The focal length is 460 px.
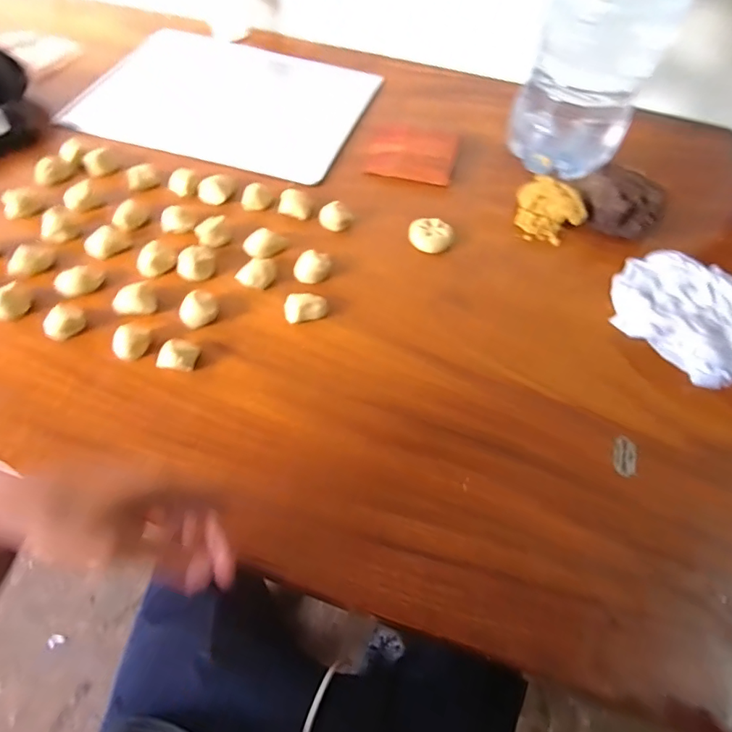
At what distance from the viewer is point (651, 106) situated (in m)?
0.80

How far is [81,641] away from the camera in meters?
1.03

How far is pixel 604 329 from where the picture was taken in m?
0.56

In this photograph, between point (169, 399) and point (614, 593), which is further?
point (169, 399)

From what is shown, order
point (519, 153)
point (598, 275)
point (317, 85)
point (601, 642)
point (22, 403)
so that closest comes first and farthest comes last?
1. point (601, 642)
2. point (22, 403)
3. point (598, 275)
4. point (519, 153)
5. point (317, 85)

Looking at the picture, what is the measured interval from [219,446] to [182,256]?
24.8 centimetres

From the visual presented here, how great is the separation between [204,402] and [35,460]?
167 mm

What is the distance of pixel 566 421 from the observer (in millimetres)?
495

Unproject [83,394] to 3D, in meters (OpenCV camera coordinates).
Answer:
(-0.297, 0.030, 0.484)

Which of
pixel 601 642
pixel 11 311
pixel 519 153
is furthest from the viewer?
pixel 519 153

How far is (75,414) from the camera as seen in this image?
0.47 m

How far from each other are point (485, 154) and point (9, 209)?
2.243ft

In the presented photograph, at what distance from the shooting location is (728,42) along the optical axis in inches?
27.93

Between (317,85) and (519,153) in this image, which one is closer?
(519,153)

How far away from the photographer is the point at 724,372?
0.52 m

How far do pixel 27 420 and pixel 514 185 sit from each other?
0.68 m

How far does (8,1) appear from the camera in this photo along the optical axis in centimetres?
119.9

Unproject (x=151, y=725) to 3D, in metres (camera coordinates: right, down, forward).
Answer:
(-0.217, 0.363, 0.465)

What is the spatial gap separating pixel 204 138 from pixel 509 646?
96.9 centimetres

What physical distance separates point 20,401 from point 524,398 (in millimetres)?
533

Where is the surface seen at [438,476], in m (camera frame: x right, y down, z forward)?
(0.071, 0.109, 0.456)

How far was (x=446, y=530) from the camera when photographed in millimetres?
424
